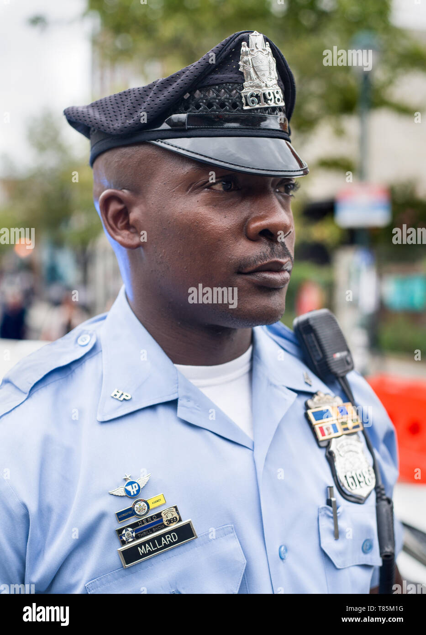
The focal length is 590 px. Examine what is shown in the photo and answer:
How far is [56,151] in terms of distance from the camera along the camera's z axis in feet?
84.6

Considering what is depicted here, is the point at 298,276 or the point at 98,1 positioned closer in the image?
the point at 98,1

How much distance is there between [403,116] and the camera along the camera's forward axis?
45.5 ft

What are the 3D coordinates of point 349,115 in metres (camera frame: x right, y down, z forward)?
(3.18, -4.72, 13.80)

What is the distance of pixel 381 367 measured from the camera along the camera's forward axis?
1266 centimetres

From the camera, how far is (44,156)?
85.8 ft

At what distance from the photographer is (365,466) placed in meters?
1.97

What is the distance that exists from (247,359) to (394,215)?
16.8 meters

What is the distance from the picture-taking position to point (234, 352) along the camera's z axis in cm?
195

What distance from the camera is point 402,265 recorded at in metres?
15.5

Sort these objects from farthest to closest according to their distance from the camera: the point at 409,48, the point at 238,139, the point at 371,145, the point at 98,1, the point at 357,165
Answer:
the point at 371,145
the point at 357,165
the point at 409,48
the point at 98,1
the point at 238,139

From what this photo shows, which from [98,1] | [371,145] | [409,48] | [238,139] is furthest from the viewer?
[371,145]

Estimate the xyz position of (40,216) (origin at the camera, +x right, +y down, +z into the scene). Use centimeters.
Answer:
(-798, -467, 2734)

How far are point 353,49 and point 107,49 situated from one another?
428 cm

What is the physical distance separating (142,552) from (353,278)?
10.4 m

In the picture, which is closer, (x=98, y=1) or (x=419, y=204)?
(x=98, y=1)

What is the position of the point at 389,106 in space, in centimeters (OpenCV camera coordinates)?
(403, -483, 1350)

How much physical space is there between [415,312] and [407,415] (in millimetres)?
10579

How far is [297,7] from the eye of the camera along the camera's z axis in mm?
10289

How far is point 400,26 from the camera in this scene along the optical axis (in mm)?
12086

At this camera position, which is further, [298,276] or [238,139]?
[298,276]

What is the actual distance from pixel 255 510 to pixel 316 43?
34.5ft
